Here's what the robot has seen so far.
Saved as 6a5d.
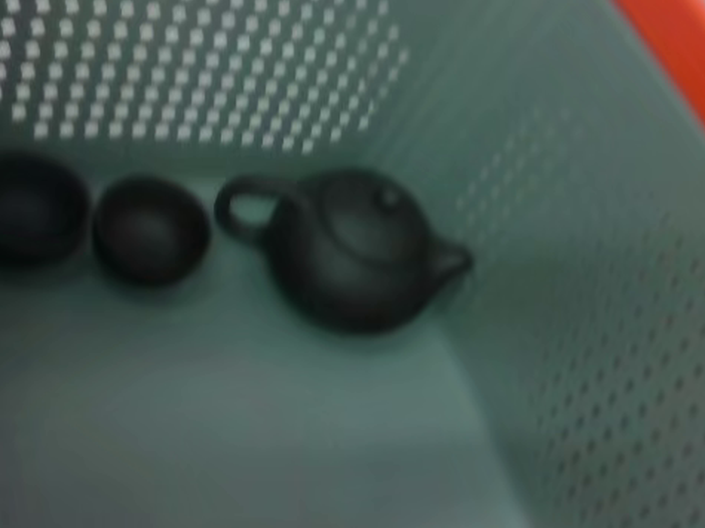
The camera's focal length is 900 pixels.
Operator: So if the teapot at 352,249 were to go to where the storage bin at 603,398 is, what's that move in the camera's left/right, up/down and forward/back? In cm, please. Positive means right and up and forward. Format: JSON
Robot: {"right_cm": 9.8, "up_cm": -5.6, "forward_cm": -2.7}
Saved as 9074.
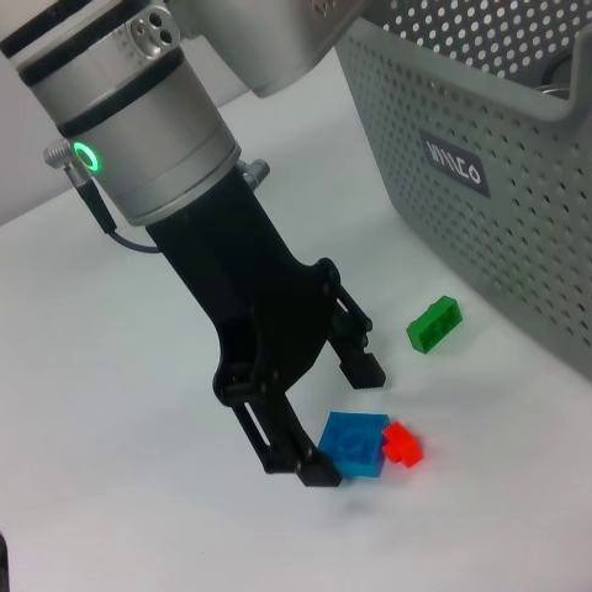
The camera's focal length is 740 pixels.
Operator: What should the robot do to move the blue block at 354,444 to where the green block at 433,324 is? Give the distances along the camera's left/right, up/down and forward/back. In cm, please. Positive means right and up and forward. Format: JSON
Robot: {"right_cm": 4.8, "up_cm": 5.7, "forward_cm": 4.1}
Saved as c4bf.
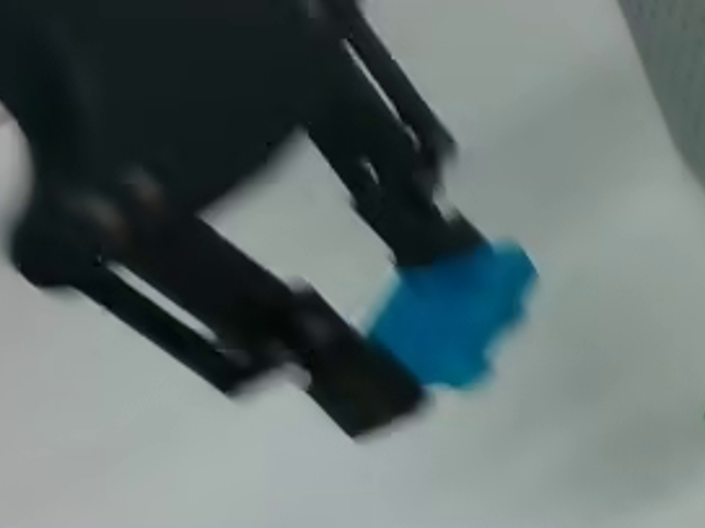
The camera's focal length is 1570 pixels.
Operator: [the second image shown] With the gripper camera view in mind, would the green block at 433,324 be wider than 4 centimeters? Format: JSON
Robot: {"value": false}
